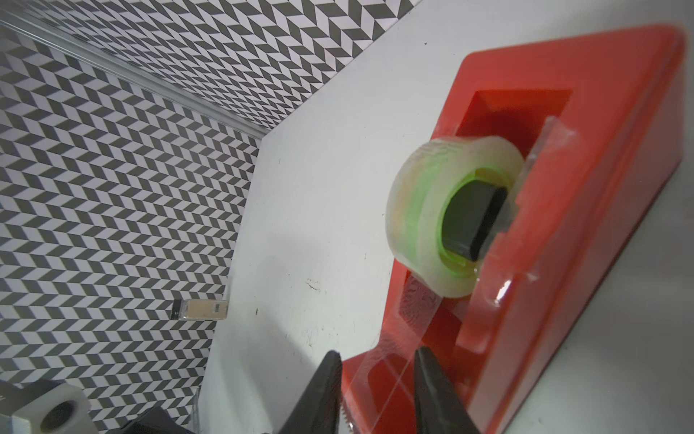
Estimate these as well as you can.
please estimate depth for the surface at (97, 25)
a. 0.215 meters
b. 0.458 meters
b
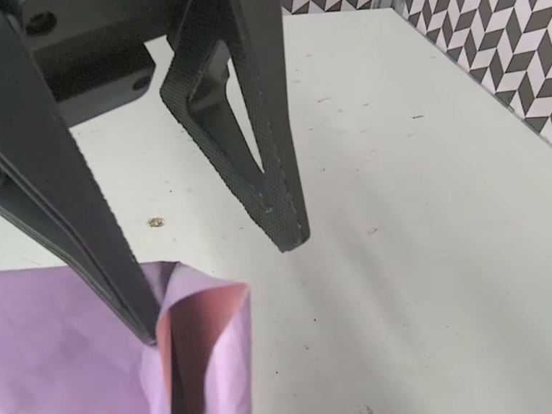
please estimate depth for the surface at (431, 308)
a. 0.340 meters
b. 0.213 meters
a
